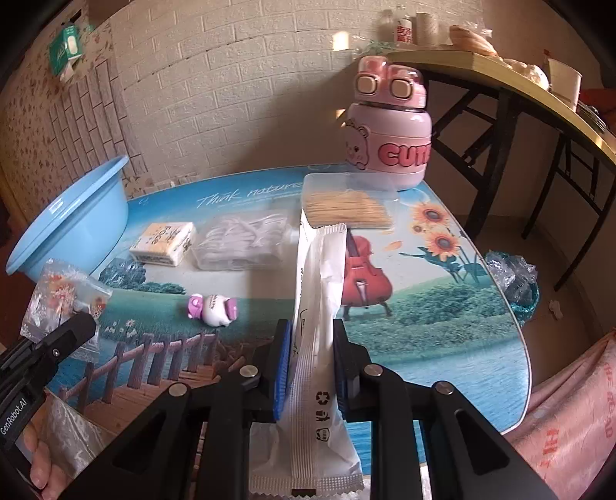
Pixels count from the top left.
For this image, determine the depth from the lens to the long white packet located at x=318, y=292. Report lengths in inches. 5.4 in.
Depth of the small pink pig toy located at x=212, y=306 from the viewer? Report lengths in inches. 5.6 in.
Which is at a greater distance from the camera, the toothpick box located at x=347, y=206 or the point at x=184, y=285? The toothpick box located at x=347, y=206.
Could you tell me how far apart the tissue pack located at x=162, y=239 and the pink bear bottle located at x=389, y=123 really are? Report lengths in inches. 10.0 in.
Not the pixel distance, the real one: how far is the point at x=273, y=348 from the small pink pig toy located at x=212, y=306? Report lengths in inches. 2.7 in.
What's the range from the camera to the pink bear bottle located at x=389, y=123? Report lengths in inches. 7.9 in.
